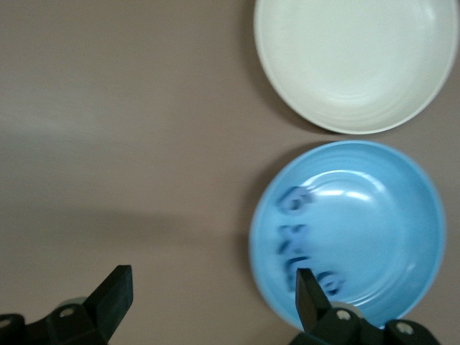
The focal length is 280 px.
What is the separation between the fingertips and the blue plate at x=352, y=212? 0.191 m.
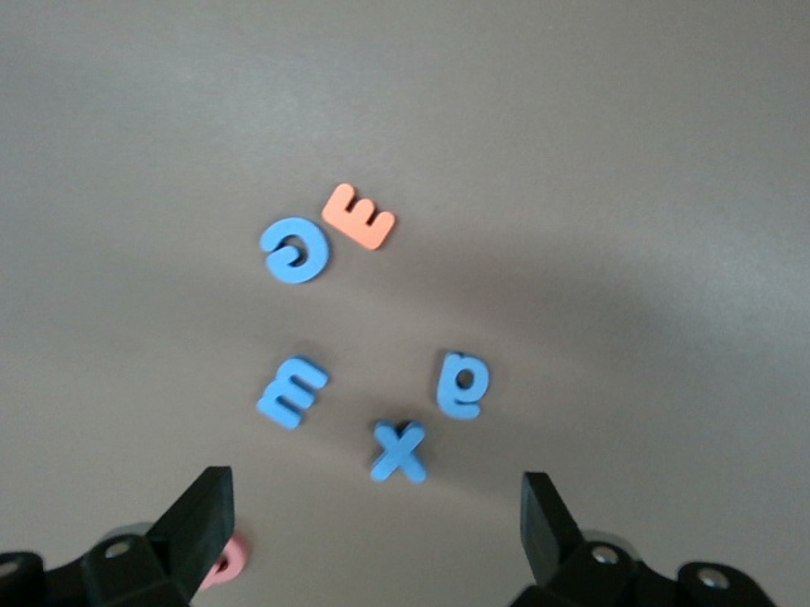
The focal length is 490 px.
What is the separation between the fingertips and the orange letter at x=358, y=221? 0.127 m.
